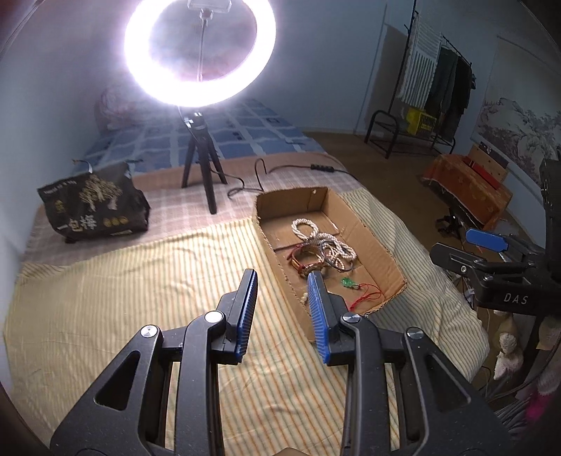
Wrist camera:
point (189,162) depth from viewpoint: 43.9 centimetres
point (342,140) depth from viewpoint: 187.5 centimetres
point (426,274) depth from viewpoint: 37.2 centimetres
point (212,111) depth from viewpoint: 103.7 centimetres
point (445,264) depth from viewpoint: 13.1 centimetres
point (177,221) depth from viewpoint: 39.9 centimetres
